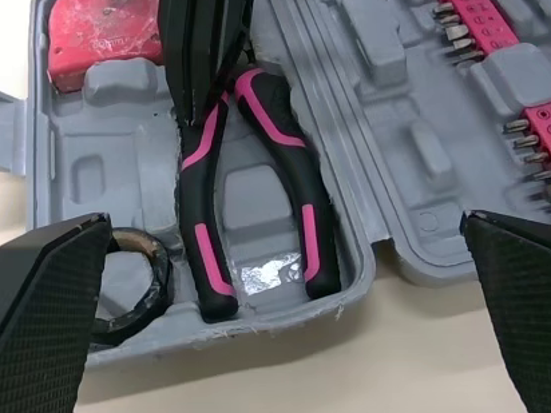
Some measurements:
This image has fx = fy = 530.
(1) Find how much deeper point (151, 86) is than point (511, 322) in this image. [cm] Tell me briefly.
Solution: About 14.3cm further away.
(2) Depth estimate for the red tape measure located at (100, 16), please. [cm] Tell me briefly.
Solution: 24.3cm, roughly.
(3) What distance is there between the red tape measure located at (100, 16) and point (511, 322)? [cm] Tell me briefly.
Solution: Straight line: 22.6cm.
